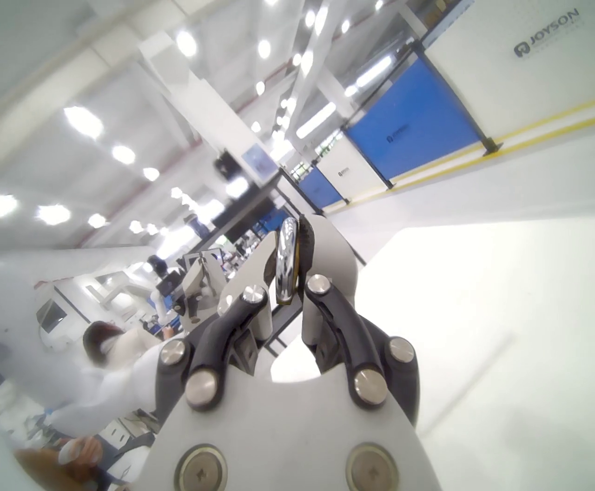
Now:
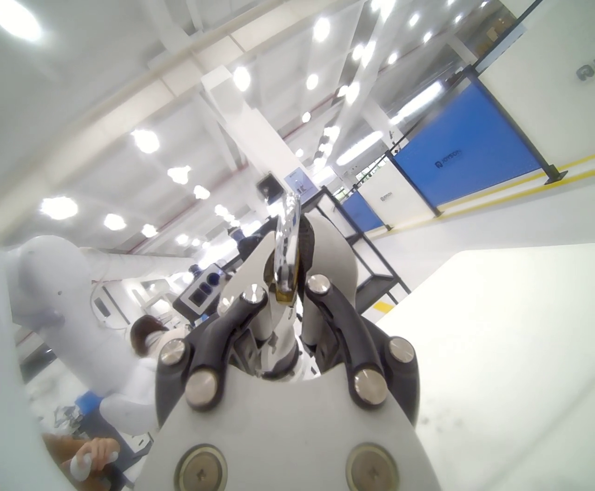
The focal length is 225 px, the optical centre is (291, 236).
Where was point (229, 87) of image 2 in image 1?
[172, 55]
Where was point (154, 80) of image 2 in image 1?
[84, 49]
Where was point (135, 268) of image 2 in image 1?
[86, 263]
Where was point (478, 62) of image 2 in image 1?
[426, 34]
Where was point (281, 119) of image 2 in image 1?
[234, 90]
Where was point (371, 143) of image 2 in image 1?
[327, 115]
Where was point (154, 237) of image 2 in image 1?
[103, 227]
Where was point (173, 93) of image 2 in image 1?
[107, 63]
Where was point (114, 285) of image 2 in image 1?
[66, 284]
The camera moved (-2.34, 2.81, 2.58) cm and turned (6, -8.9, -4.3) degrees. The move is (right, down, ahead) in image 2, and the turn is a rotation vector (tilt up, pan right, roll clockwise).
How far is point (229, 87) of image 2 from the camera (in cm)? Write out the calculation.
In image 1: (172, 55)
Lens distortion: too large to triangulate
Estimated depth: about 321.6 cm
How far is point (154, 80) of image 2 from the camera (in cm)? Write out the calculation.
In image 1: (84, 49)
Lens distortion: too large to triangulate
Estimated depth: about 295.1 cm
